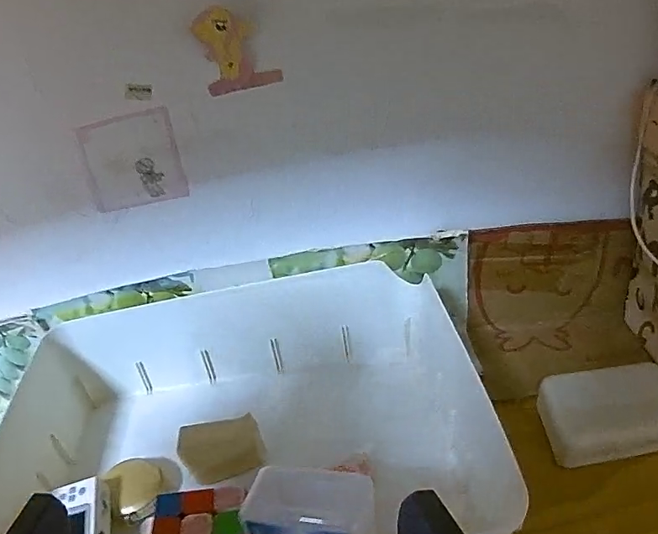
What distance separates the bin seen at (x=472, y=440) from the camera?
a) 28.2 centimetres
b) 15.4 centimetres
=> a
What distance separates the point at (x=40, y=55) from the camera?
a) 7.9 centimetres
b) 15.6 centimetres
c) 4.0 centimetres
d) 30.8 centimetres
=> d
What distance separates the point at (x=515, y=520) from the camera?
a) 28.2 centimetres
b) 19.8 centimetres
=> b
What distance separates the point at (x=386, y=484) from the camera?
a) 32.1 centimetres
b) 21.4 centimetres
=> a
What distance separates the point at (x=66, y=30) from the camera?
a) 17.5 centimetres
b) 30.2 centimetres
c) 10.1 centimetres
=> b
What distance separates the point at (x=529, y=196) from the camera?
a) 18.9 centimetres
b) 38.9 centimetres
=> b
